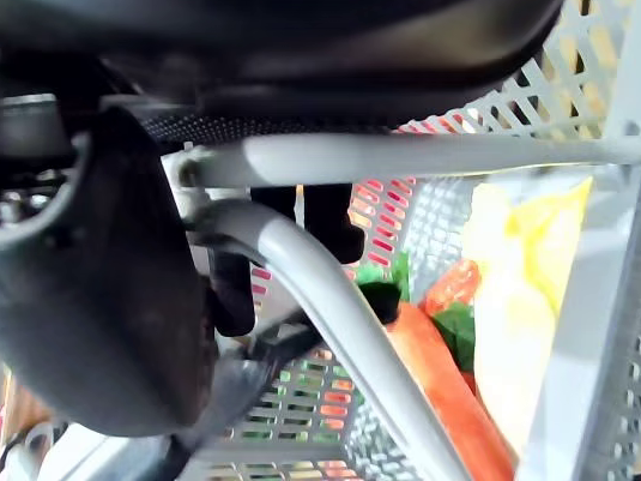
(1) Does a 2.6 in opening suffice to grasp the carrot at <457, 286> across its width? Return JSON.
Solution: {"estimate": true}
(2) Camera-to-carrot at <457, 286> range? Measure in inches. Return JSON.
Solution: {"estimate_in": 12}
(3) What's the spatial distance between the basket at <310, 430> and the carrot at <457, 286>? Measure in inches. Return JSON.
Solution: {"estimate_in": 7}
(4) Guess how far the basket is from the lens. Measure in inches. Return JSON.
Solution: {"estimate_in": 13}
